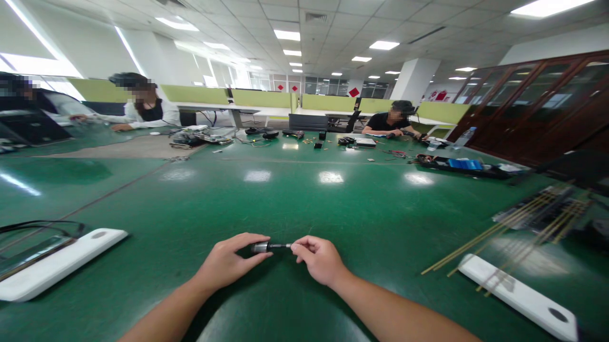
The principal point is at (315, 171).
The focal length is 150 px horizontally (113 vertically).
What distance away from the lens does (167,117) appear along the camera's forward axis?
4.567ft

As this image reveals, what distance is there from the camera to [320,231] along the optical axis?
416 mm

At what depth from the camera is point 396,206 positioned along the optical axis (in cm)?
53.2

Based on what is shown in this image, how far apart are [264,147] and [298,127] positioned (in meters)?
0.679

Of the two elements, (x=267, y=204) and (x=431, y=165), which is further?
(x=431, y=165)

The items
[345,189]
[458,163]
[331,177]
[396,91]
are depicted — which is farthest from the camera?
[396,91]

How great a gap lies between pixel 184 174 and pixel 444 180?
121.7cm

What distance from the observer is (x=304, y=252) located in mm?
289

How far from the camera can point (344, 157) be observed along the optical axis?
0.922 metres

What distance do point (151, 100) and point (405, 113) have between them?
2.288 meters

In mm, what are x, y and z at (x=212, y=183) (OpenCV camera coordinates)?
(-415, 62, 594)

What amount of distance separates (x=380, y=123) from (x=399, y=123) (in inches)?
7.60

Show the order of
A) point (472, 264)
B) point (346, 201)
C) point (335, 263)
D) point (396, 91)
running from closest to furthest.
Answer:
point (335, 263), point (472, 264), point (346, 201), point (396, 91)

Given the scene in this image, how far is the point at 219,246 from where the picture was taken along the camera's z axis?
27.1cm

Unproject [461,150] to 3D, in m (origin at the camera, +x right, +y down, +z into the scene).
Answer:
(1.187, -0.226, 1.201)

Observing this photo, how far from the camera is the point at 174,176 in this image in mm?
630

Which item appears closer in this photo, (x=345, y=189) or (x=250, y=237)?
(x=250, y=237)

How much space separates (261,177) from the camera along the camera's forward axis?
0.658 metres

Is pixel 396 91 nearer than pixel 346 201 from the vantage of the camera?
No

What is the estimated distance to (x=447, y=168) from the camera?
0.840 metres

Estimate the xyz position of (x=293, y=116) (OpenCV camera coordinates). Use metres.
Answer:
(-0.237, -0.758, 1.535)

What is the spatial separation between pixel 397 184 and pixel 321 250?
1.749ft

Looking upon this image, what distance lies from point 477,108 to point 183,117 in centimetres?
593.8
